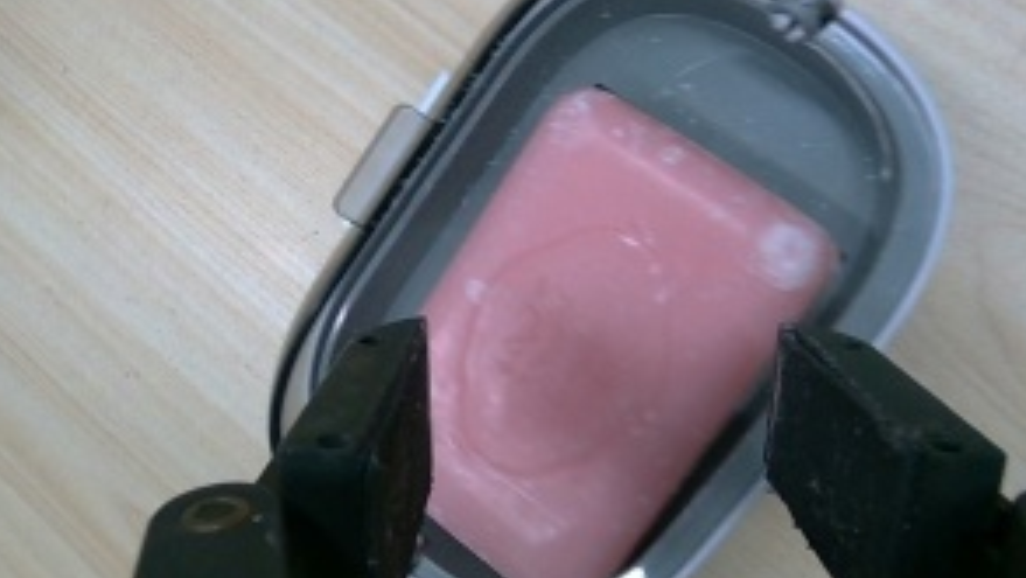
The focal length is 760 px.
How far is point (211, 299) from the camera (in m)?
0.206
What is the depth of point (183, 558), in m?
0.062
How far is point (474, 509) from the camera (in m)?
0.135
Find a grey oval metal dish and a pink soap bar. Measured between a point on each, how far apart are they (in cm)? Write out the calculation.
Grey oval metal dish: pixel (663, 19), depth ≈ 14.2 cm
Pink soap bar: pixel (558, 429), depth ≈ 13.5 cm
Difference in the image plane ≈ 7.8 cm
Depth difference = 14.2 - 13.5 = 0.7 cm
Straight-line distance = √(difference in the image plane² + depth difference²) = √(7.8² + 0.7²) = 7.8 cm
